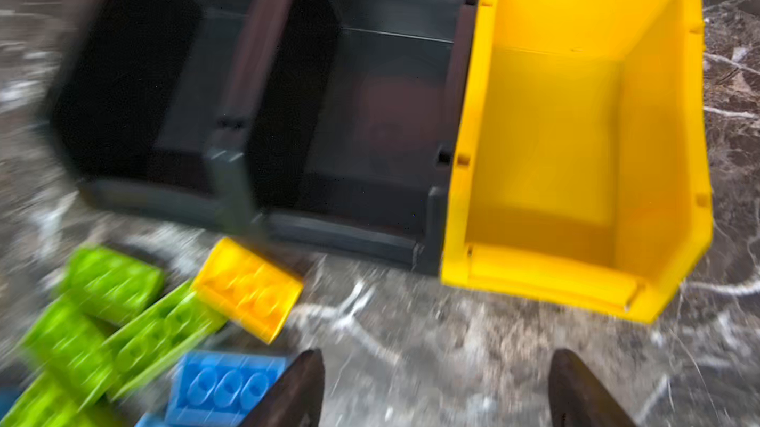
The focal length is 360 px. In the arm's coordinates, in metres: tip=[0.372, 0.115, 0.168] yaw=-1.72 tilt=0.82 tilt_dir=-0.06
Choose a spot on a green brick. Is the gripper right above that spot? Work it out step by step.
Green brick: pixel (163, 331)
Where the gripper would land: (451, 328)
Offset right in the image ≈ -0.185 m
Offset up in the image ≈ -0.001 m
Image right, in the arm's axes = (cos(yaw), sin(yaw)) = (cos(-1.72), sin(-1.72)) = (-0.149, -0.989)
Image up, in the arm's axes = (-sin(yaw), cos(yaw)) = (0.989, -0.149)
Move = offset right * image right + offset up * image up = -0.185 * (-0.149, -0.989) + (-0.001) * (0.989, -0.149) = (0.027, 0.183) m
New position = tip + move = (0.372, 0.115) + (0.027, 0.183) = (0.399, 0.298) m
Length of the move = sqrt(0.027^2 + 0.183^2) = 0.185 m
Lined up (within 0.02 m)? 0.185 >= 0.02, so no
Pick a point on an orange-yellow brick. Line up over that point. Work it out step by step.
Orange-yellow brick: pixel (249, 286)
Where the gripper would land: (451, 328)
Offset right in the image ≈ -0.128 m
Offset up in the image ≈ 0.024 m
Image right, in the arm's axes = (cos(yaw), sin(yaw)) = (cos(-1.72), sin(-1.72)) = (-0.149, -0.989)
Image up, in the arm's axes = (-sin(yaw), cos(yaw)) = (0.989, -0.149)
Move = offset right * image right + offset up * image up = -0.128 * (-0.149, -0.989) + 0.024 * (0.989, -0.149) = (0.043, 0.123) m
New position = tip + move = (0.372, 0.115) + (0.043, 0.123) = (0.415, 0.238) m
Length of the move = sqrt(0.043^2 + 0.123^2) = 0.130 m
Lined up already (within 0.02 m)? 0.130 >= 0.02, so no
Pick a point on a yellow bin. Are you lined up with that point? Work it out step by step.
Yellow bin: pixel (668, 111)
Where the gripper would land: (451, 328)
Offset right in the image ≈ 0.124 m
Offset up in the image ≈ 0.107 m
Image right, in the arm's axes = (cos(yaw), sin(yaw)) = (cos(-1.72), sin(-1.72)) = (-0.149, -0.989)
Image up, in the arm's axes = (-sin(yaw), cos(yaw)) = (0.989, -0.149)
Move = offset right * image right + offset up * image up = 0.124 * (-0.149, -0.989) + 0.107 * (0.989, -0.149) = (0.087, -0.139) m
New position = tip + move = (0.372, 0.115) + (0.087, -0.139) = (0.459, -0.024) m
Length of the move = sqrt(0.087^2 + (-0.139)^2) = 0.164 m
Lined up (within 0.02 m)? 0.164 >= 0.02, so no
